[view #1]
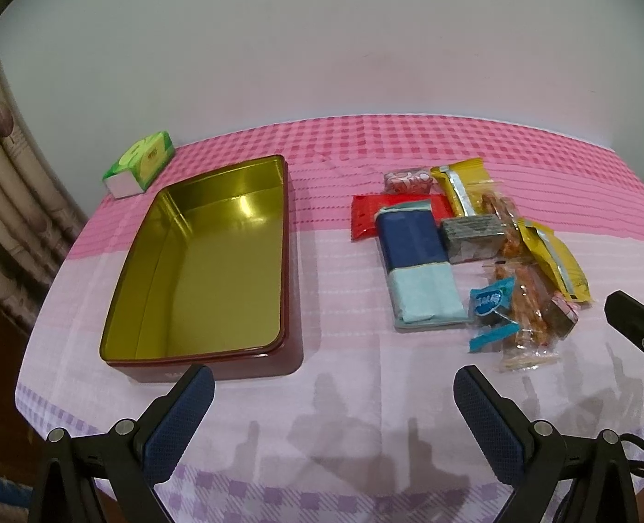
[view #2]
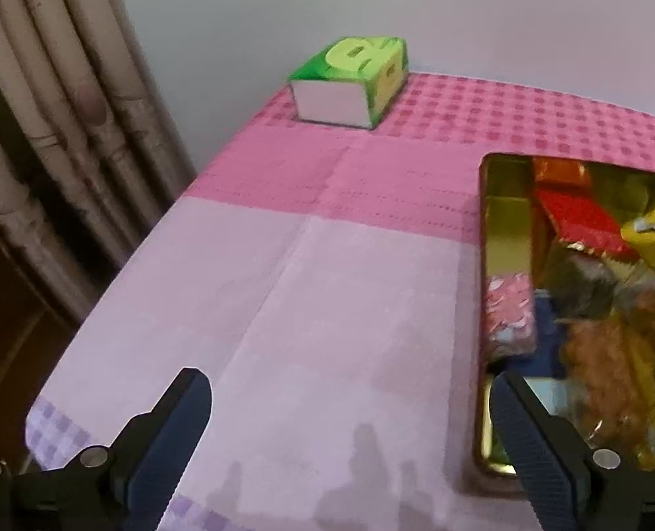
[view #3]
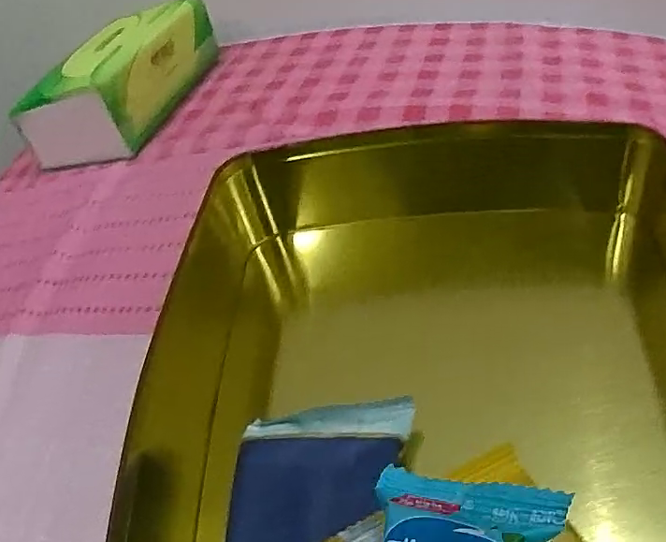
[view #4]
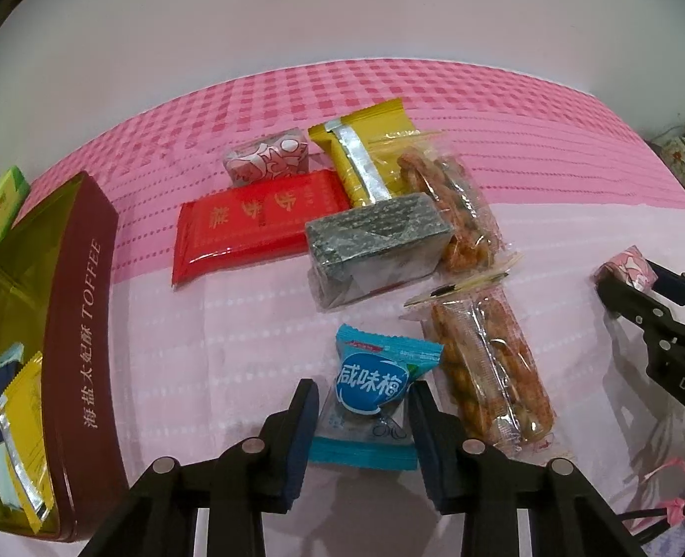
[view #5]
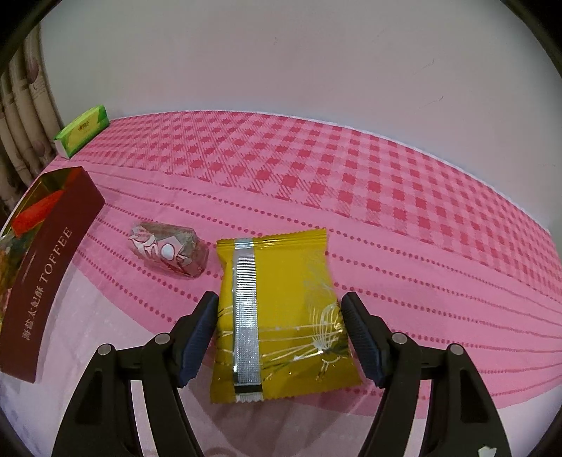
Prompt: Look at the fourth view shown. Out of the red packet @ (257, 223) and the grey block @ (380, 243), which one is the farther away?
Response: That's the red packet.

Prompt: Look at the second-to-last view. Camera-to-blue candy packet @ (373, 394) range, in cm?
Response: The blue candy packet @ (373, 394) sits about 9.5 centimetres away.

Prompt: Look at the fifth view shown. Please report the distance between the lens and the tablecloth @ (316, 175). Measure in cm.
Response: 18.9 centimetres, roughly.

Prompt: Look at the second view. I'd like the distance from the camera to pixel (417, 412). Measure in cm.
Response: It's about 21.7 centimetres away.

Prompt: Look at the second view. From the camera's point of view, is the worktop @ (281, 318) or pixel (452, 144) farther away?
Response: Pixel (452, 144) is further.

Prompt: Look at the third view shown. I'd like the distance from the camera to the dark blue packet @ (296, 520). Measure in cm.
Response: I'd estimate 14.9 centimetres.

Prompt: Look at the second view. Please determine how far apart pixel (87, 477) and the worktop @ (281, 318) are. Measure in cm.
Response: My estimate is 21.4 centimetres.

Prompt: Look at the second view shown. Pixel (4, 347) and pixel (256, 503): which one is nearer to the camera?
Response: Pixel (256, 503) is closer.

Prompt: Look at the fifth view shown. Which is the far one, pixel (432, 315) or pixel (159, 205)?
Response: It's pixel (159, 205).

